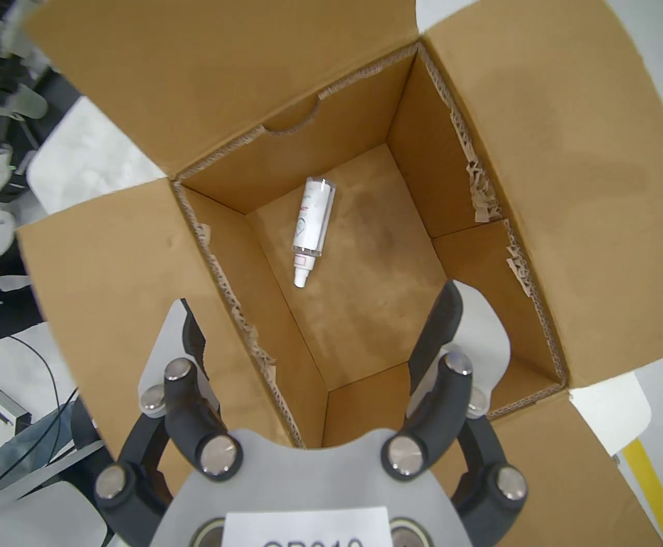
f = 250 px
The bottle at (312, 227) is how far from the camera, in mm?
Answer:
322
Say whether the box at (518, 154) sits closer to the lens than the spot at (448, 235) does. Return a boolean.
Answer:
true
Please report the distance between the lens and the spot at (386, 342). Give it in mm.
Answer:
362
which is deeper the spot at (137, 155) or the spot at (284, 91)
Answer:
spot at (137, 155)
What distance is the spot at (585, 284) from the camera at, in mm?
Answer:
170
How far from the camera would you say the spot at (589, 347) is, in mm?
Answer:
178
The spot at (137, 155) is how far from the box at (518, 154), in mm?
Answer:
492
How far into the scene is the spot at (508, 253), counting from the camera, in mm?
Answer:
194
